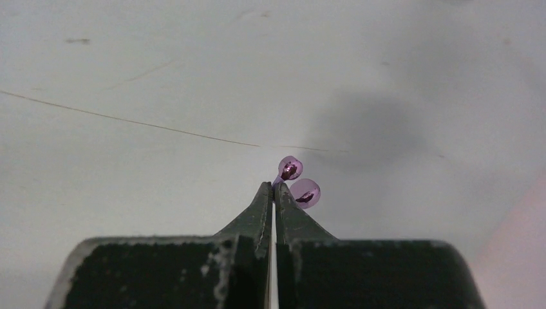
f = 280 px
depth check: the loose earbud near 289,168 beyond the spot at 441,145? (yes/no)
no
what is distance between the spot at 441,145 and the loose earbud near 289,168
[m] Just the number.
0.180
Along the viewing direction, how far away is the spot at 15,101 in m? Just the number.
0.113
